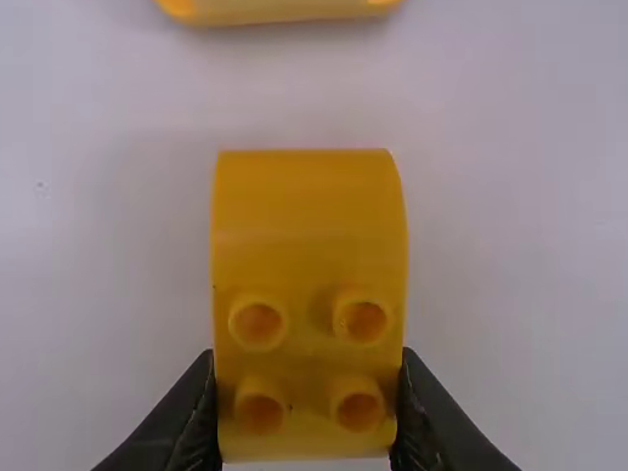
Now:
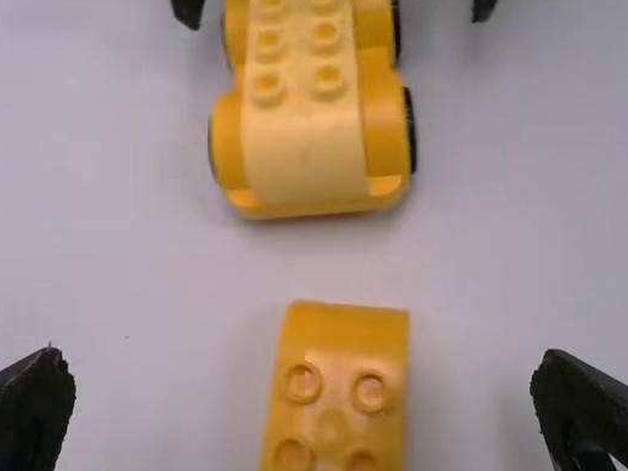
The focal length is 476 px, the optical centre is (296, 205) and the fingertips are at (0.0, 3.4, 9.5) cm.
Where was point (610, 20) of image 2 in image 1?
out of view
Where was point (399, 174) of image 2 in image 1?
out of view
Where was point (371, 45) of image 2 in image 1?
out of view
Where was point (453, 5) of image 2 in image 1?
out of view
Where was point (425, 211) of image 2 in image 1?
[428, 11]
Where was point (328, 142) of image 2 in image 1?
out of view
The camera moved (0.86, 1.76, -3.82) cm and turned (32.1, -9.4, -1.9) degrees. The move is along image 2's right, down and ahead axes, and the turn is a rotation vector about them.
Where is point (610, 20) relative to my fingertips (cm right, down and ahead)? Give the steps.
Same point in image 1: out of view, so can't triangulate
Estimated depth: about 16.5 cm
Right of the camera: about 11.1 cm
Down from the camera: about -6.5 cm
Offset = (right, down, depth) - fingertips = (11.1, -6.5, 16.5) - (0.0, 3.4, 9.5) = (11.1, -9.9, 7.0) cm
Would closing now pinch that exact spot? no
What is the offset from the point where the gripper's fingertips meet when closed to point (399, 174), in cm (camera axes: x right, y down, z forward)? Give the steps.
Same point in image 1: out of view, so can't triangulate
Estimated depth: about 13.0 cm
Right of the camera = (x - centre x) * depth / focal length = (399 - 296) * 13.0 / 476 = 2.8 cm
Down from the camera = (y - centre y) * depth / focal length = (174 - 205) * 13.0 / 476 = -0.8 cm
Offset = (right, down, depth) - fingertips = (2.8, -0.8, 13.0) - (0.0, 3.4, 9.5) = (2.8, -4.2, 3.5) cm
Would closing now pinch that exact spot? no
